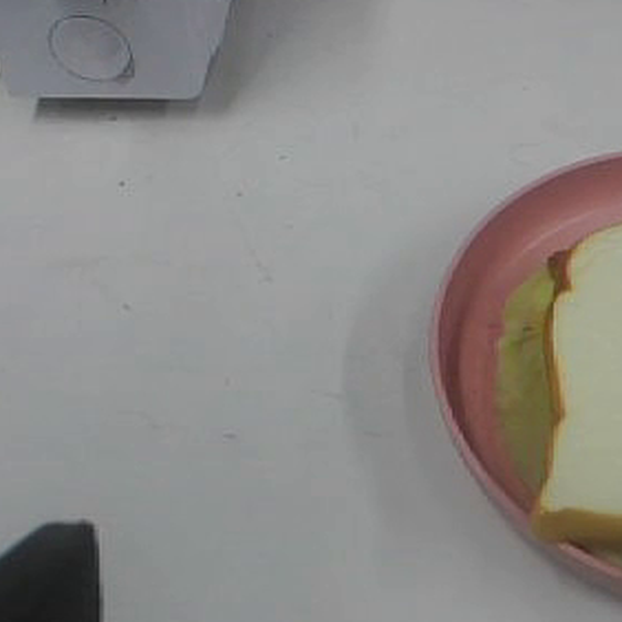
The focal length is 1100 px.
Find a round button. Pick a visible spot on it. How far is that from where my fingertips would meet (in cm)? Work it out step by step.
Where the fingertips would meet: at (418, 598), depth: about 12.0 cm
Round button: at (91, 47), depth: about 50.0 cm
Ahead = object depth - fingertip depth = 50.0 - 12.0 = 38.0 cm
Right of the fingertips: about -14.7 cm
Down from the fingertips: about -15.1 cm
Distance = sqrt(ahead^2 + right^2 + down^2) = sqrt(38.0^2 + (-14.7)^2 + (-15.1)^2) = 43.5 cm
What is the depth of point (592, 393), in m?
0.365
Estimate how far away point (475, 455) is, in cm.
38.8
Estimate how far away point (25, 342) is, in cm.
44.7
